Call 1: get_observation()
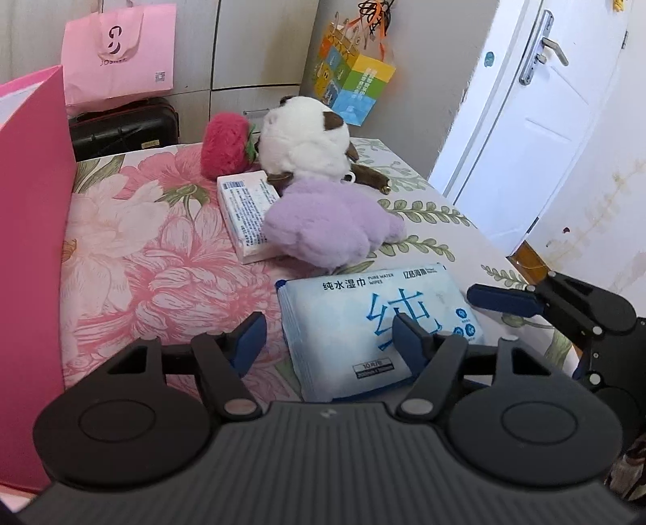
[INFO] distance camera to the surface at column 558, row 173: 38.2 inches
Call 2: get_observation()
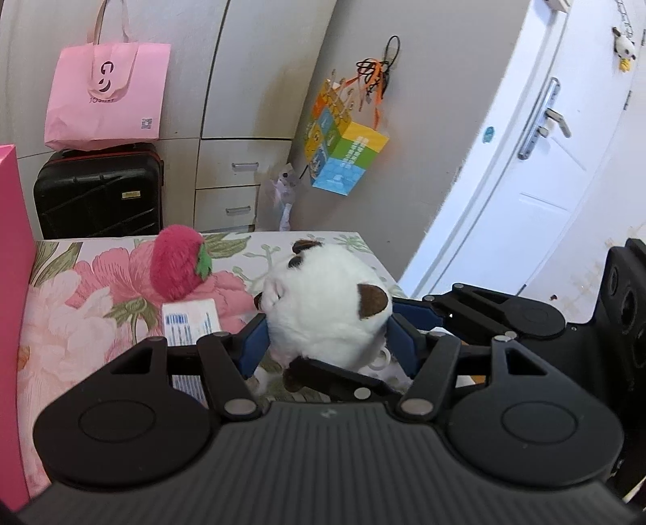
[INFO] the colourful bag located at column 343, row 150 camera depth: 25.6 inches
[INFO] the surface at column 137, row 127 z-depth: 22.3 inches
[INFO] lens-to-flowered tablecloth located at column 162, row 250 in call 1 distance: 7.1 inches
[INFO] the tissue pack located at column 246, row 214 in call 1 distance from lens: 7.6 inches
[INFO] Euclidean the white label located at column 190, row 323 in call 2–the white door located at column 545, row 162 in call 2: 33.6 inches
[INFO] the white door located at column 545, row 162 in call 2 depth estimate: 24.5 inches
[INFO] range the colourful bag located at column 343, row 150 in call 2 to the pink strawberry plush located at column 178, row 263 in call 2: 20.8 inches
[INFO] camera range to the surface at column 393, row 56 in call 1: 24.5 inches
